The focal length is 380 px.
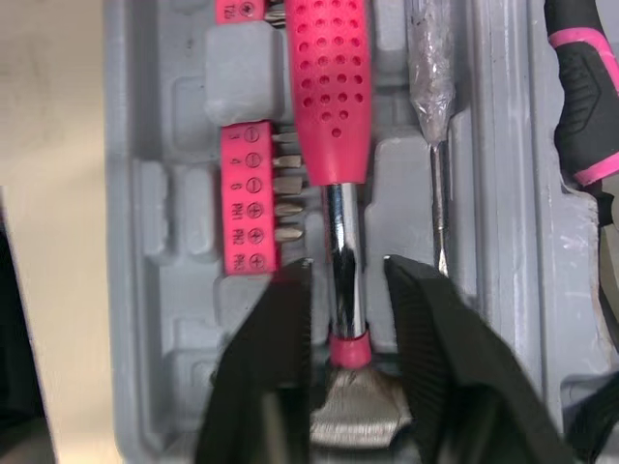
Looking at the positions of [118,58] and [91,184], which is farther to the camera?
[91,184]

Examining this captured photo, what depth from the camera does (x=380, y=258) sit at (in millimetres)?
116

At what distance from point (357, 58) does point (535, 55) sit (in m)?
0.053

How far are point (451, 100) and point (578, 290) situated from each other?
0.220ft

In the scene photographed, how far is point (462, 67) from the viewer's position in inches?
4.50

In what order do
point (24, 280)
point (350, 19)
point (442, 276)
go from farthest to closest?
1. point (24, 280)
2. point (350, 19)
3. point (442, 276)

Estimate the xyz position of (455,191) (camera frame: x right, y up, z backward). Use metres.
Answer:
(0.043, 0.012, -0.114)

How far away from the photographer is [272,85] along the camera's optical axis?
11.4 cm

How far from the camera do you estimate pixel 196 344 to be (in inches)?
5.22

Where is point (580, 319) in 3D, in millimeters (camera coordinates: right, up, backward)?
(77, -25, -108)

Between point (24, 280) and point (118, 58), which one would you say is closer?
point (118, 58)

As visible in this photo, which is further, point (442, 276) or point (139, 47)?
point (139, 47)

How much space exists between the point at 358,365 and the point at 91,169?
0.416ft

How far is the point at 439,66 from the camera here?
0.373 feet

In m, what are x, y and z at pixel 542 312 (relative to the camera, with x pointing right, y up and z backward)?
(0.066, -0.023, -0.108)

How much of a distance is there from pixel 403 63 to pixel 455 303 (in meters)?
0.083

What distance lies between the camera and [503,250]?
0.357ft

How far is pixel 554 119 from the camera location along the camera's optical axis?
0.109 m

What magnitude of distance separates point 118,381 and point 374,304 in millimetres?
82

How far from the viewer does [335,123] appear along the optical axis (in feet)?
0.332

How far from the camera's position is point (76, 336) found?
0.146 meters

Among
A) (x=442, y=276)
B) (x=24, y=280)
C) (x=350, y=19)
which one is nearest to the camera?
(x=442, y=276)

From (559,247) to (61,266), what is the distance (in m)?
0.175
